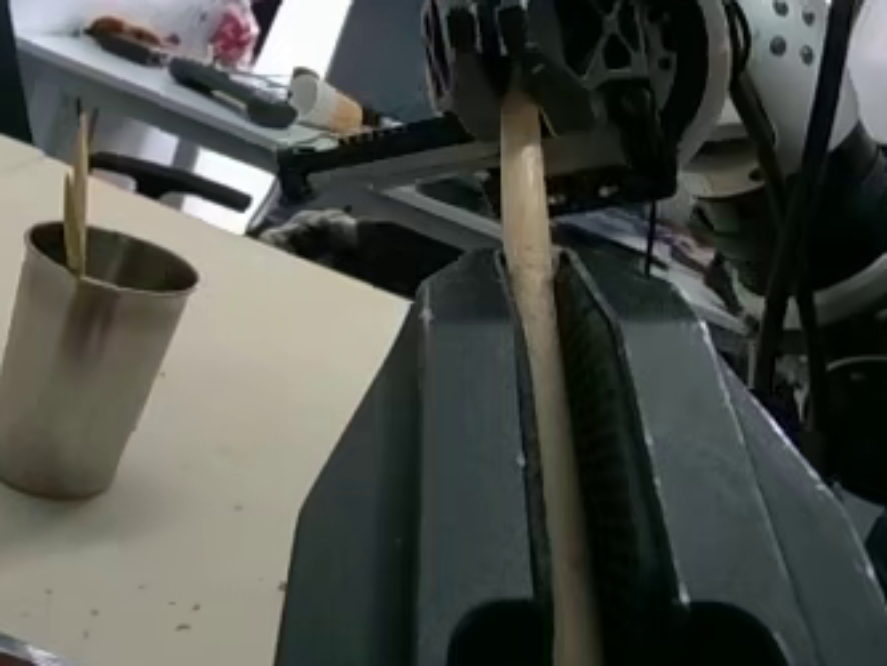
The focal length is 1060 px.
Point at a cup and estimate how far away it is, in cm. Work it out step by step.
Pixel: (89, 358)
Edges: (17, 489), (122, 232)
Span in pixels = √((122 - 17)² + (489 - 232)²) = 278 px
True span ≈ 10.2 cm
Distance = focal length · true span / span in pixels = 1060 · 10.2 / 278 = 38.9 cm
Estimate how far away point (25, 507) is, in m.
0.370
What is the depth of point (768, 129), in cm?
28.8
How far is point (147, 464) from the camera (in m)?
0.425
